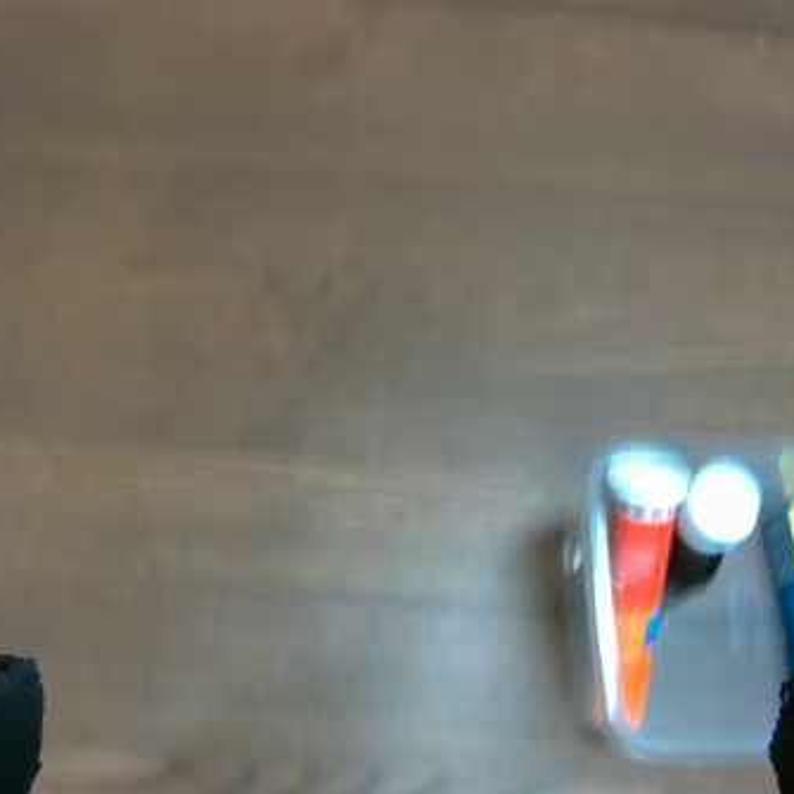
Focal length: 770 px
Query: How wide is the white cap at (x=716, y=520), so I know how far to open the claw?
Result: The white cap at (x=716, y=520): about 3.2 centimetres.
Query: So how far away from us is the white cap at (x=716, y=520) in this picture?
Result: Roughly 32.6 centimetres.
